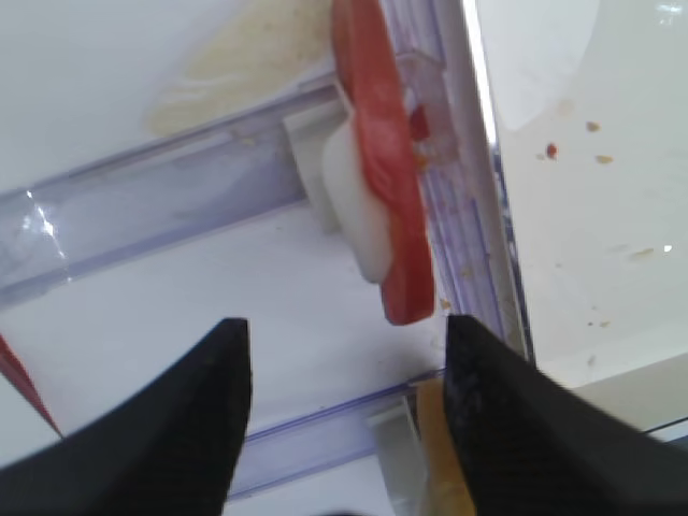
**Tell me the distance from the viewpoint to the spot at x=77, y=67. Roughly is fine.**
About 15 cm

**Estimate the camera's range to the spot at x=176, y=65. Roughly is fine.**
About 15 cm

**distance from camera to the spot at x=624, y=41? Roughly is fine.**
About 16 cm

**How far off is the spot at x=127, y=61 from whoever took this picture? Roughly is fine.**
About 15 cm

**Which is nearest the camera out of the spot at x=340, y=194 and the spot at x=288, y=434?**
The spot at x=340, y=194

